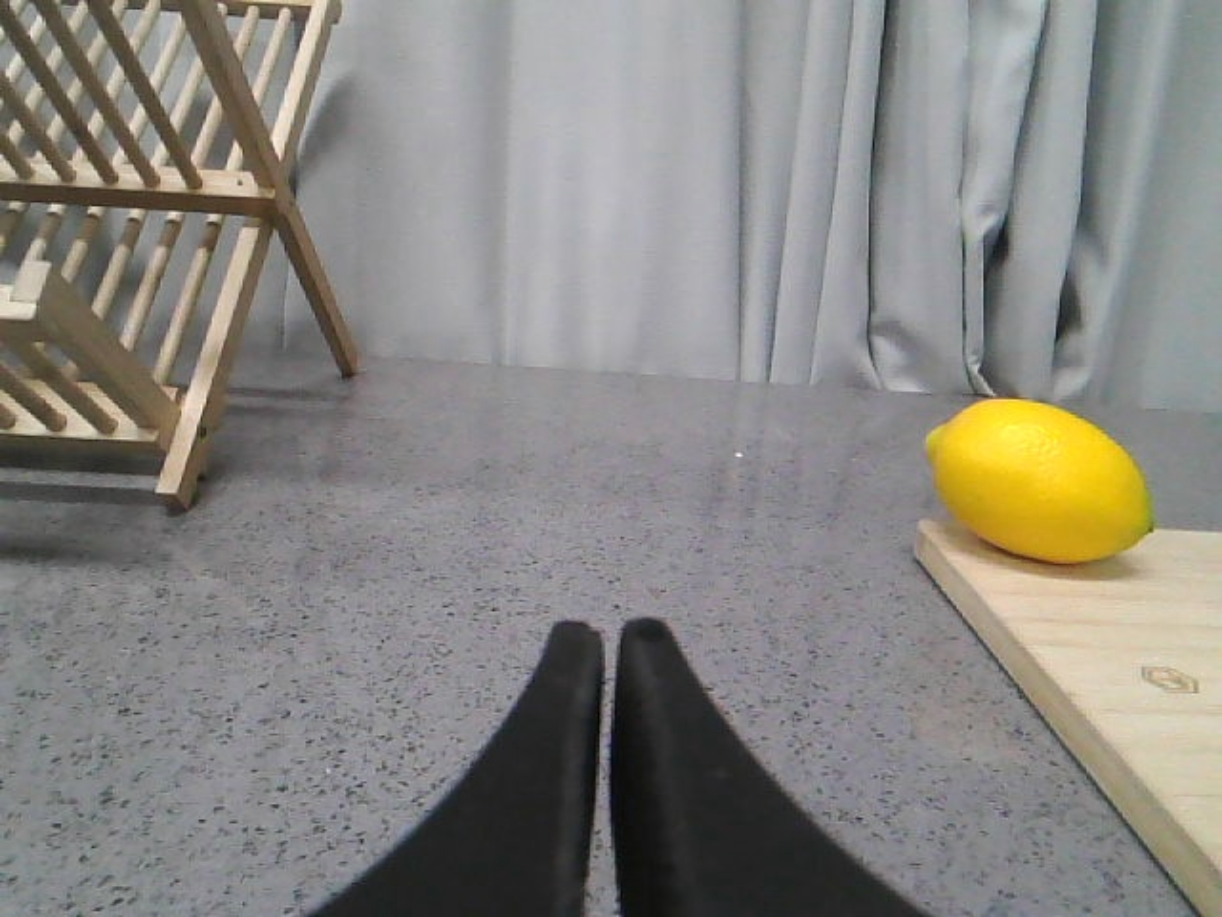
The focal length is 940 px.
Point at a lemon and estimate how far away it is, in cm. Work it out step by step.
Pixel: (1028, 472)
Opposite edges: (1039, 404), (1039, 558)
Span in the image = 558 − 404 = 154 px
True span ≈ 6.4 cm
Depth = focal length × true span / span in the image = 940 × 6.4 / 154 = 39.1 cm
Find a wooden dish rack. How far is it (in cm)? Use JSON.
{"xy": [155, 113], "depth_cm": 46.2}
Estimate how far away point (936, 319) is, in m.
0.749
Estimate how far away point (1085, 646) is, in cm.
33.7
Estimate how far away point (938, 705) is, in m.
0.325
